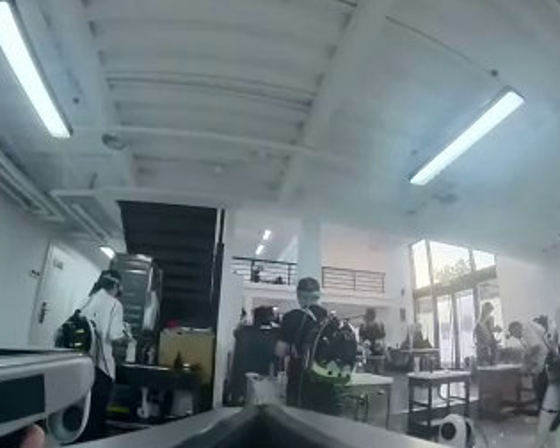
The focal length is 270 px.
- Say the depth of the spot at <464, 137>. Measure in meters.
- about 1.73 m
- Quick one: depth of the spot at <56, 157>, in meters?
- about 2.35 m
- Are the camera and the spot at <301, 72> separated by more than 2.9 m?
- no
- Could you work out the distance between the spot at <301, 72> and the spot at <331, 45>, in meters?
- about 0.28 m
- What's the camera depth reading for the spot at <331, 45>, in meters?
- about 1.57 m
